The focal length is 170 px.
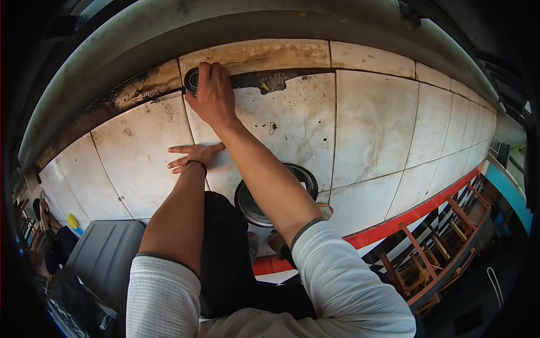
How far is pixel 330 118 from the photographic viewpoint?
46.1cm

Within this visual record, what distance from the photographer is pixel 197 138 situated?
43.1cm

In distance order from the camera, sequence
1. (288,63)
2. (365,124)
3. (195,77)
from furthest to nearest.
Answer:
(365,124) > (288,63) > (195,77)

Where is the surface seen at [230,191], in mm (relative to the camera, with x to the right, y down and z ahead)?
(-133, 72, 531)

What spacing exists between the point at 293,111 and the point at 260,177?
0.236 m

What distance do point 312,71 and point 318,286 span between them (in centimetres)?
47.4

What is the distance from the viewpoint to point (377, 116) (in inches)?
18.83

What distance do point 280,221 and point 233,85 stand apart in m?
0.332

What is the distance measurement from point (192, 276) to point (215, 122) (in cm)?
26.5

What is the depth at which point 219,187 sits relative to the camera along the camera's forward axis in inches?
20.43

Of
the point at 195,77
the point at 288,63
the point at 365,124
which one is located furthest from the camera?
the point at 365,124

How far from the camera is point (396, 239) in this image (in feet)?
5.524

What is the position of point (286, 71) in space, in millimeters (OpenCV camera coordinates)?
(34, -249, 394)

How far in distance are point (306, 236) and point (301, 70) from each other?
1.284ft

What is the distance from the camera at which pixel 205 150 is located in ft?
1.307

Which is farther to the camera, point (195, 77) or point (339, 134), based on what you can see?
point (339, 134)

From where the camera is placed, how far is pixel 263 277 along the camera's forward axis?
62.5 cm

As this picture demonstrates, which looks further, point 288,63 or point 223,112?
point 288,63

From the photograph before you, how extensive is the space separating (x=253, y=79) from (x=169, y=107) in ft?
0.754

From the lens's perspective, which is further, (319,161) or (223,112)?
(319,161)

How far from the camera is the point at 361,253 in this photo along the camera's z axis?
98.8cm

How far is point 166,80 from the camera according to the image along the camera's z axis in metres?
0.349

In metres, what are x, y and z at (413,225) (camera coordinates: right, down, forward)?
(1.396, 0.564, 1.226)
